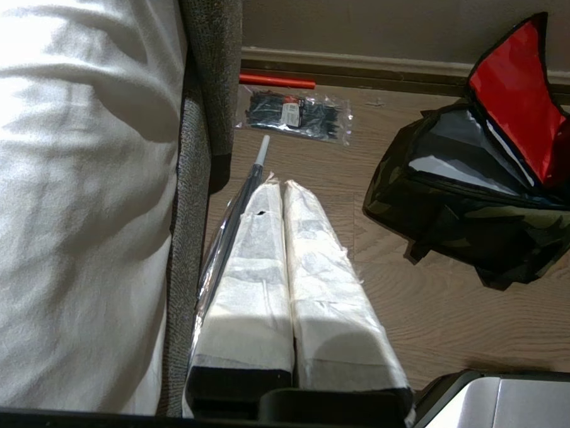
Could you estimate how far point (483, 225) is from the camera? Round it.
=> Around 26 inches
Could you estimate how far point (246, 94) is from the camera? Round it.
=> Around 34 inches
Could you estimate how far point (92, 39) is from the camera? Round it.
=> Around 8 inches
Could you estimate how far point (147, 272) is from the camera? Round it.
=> Around 12 inches
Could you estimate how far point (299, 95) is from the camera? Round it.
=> Around 34 inches
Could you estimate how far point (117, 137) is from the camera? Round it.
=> Around 9 inches
